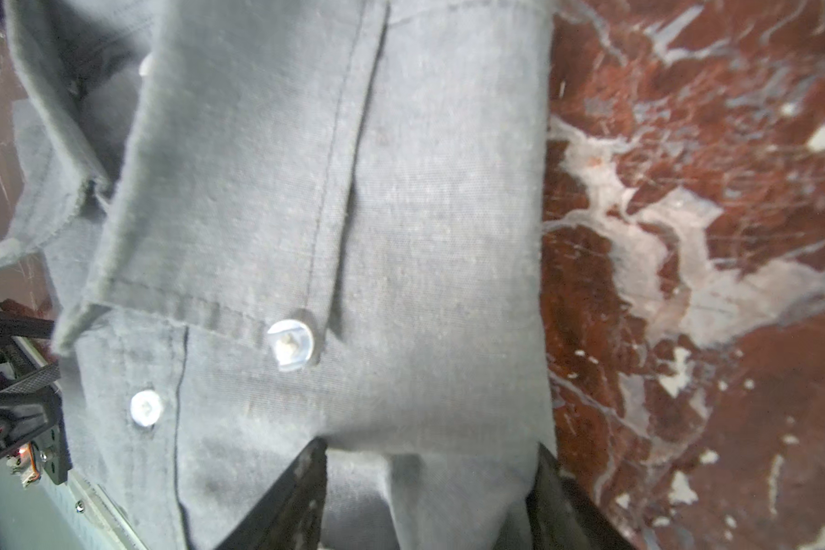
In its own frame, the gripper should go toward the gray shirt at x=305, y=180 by 3.0 cm to the left and 7.2 cm up.
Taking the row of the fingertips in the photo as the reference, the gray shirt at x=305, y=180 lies above it.
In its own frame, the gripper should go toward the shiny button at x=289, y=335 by 3.5 cm to the left and 3.5 cm up.
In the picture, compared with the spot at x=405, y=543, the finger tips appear higher.
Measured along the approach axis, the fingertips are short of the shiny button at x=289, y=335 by 0.9 cm.
